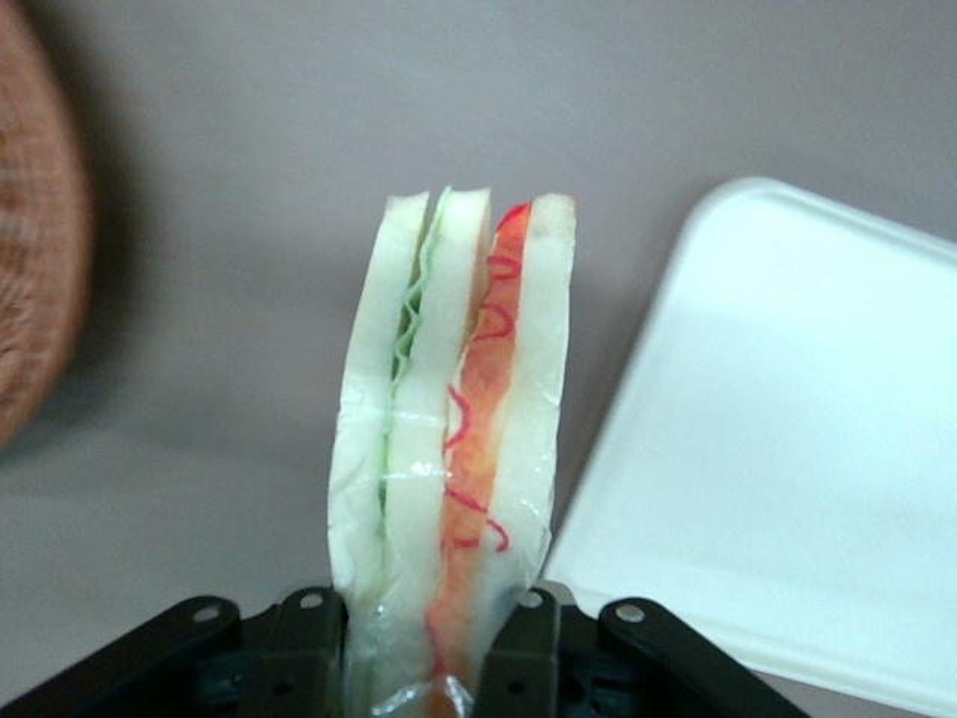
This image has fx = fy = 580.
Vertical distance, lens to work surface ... 29.4 centimetres
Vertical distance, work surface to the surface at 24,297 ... 3.8 centimetres
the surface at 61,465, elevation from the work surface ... 0.0 centimetres
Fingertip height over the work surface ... 15.5 centimetres
